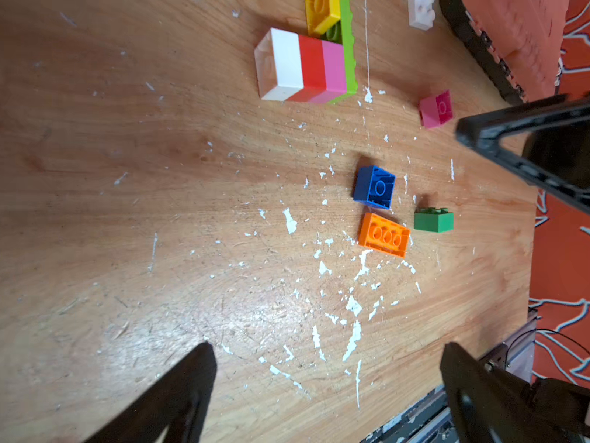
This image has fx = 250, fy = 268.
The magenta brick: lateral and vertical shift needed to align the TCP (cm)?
Right: 12.0 cm, then up: 6.1 cm.
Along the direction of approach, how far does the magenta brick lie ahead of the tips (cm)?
22.7 cm.
